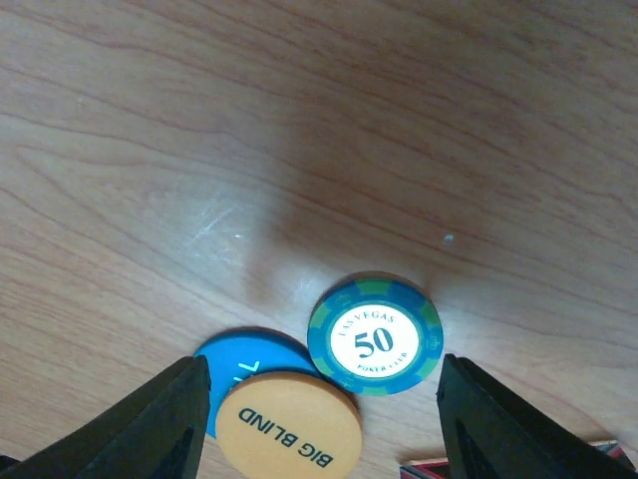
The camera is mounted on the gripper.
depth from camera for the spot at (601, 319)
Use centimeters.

10.8 cm

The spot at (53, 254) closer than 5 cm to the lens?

No

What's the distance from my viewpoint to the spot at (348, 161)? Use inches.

3.9 in

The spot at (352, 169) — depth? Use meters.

0.100 m

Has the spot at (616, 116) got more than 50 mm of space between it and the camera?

Yes

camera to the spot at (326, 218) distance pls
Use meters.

0.105 m

